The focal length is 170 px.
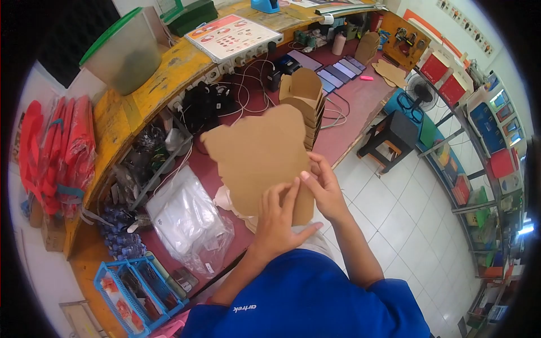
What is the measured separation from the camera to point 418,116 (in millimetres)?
1423

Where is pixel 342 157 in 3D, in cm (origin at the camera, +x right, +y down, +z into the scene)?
(30.5, -9.0, 73.0)

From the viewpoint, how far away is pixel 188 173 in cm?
70.6

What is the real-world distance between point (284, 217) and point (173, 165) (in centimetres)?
64.9

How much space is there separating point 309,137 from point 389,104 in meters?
1.663

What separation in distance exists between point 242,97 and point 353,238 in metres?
0.794

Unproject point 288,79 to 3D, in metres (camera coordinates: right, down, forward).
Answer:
(0.040, -0.275, 0.425)

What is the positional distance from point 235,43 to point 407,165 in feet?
6.266

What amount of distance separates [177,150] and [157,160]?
0.365 ft

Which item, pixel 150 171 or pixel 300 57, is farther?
pixel 300 57

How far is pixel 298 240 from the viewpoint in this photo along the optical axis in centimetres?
31.6

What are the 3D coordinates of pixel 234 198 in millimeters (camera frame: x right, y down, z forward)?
(-100, 52, 435)

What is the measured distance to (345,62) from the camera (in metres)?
0.875

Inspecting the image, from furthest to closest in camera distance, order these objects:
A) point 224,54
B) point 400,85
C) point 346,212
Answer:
point 400,85
point 224,54
point 346,212

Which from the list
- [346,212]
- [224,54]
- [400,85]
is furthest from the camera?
[400,85]

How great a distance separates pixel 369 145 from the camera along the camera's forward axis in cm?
139.6

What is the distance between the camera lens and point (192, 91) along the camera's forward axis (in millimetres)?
728

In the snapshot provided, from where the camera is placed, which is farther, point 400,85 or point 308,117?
point 400,85

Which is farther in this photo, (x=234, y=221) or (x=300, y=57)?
(x=300, y=57)

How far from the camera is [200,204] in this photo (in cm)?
64.9

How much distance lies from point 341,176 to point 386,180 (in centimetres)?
47.7

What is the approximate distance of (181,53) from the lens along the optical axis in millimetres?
395

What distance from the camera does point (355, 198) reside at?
1419mm
